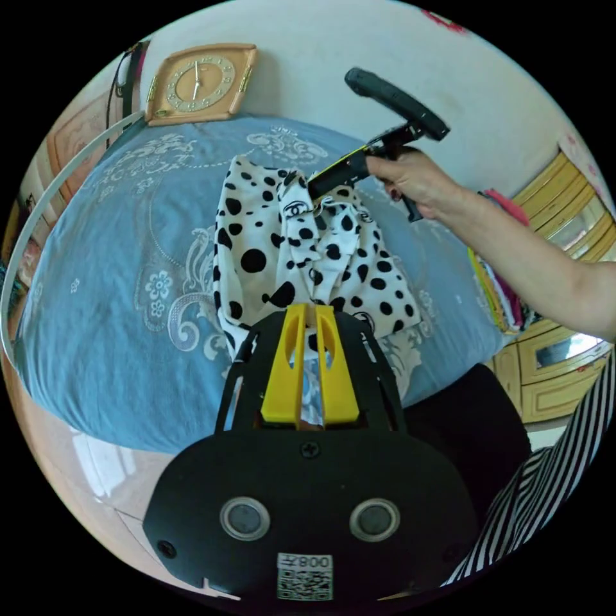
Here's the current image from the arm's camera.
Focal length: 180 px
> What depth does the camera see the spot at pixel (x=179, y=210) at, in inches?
~8.8in
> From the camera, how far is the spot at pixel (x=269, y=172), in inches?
~10.6in
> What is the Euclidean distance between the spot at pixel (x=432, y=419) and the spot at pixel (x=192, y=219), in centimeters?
~52.7cm
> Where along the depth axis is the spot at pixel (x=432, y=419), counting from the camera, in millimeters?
~243mm
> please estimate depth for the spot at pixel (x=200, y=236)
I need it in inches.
~8.7in
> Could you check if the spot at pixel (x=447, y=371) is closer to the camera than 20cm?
No
